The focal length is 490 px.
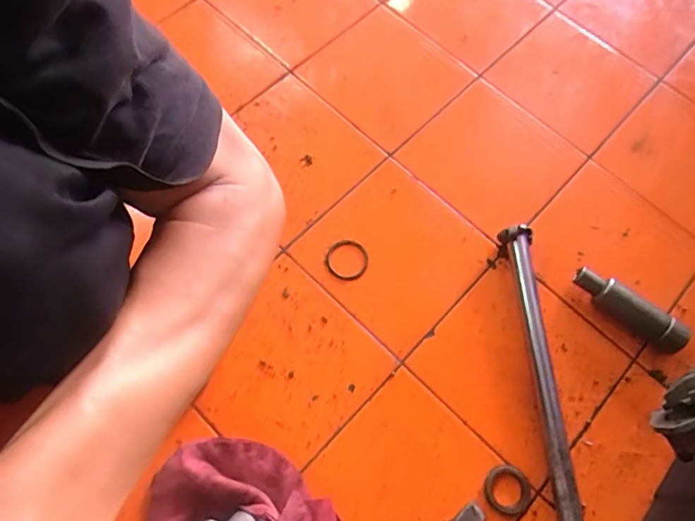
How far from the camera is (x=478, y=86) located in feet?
2.259

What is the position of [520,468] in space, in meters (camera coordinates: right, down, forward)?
(0.191, 0.230, 0.543)

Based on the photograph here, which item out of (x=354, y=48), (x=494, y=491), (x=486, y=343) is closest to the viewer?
(x=494, y=491)

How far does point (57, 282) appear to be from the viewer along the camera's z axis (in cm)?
17.8

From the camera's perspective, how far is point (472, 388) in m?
0.573

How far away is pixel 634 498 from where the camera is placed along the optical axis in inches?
21.17

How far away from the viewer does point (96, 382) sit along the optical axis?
205 millimetres

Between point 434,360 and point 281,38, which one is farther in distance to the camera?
point 281,38

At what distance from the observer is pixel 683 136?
0.683 metres

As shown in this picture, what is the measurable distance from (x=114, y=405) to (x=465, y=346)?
451mm

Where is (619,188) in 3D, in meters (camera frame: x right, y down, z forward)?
(0.373, -0.100, 0.676)

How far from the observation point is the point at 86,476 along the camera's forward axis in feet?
0.627

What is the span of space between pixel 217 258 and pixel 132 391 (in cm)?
8.2

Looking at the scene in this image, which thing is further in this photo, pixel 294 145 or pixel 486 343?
pixel 294 145

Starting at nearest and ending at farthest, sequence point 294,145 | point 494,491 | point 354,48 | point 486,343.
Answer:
point 494,491
point 486,343
point 294,145
point 354,48

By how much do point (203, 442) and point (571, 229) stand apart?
1.728ft

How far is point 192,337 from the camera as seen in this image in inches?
9.69

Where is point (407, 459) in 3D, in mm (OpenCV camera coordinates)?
(65, 219, 539)

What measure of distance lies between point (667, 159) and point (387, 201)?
0.400 meters

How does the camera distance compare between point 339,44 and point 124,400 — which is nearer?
point 124,400

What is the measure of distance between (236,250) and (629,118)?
28.27 inches

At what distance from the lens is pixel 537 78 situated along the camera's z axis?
0.747m

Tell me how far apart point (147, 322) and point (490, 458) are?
44.5 centimetres
